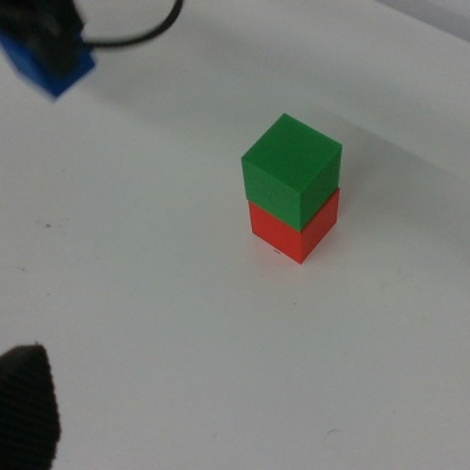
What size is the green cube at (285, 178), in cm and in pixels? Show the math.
Actual size ≈ 6.6 cm
Opposite edges: (266, 209), (315, 131)
Apparent size = √((315 - 266)² + (209 - 131)²) = 92 px
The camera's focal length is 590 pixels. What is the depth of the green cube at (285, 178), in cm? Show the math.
Depth = focal length · actual size / apparent size = 590 · 6.6 / 92 = 42.3 cm
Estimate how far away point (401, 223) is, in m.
0.48
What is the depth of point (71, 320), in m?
0.45
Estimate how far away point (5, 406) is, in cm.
9.5
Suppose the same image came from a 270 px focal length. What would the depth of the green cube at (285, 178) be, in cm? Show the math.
Depth = focal length · actual size / apparent size = 270 · 6.6 / 92 = 19.4 cm
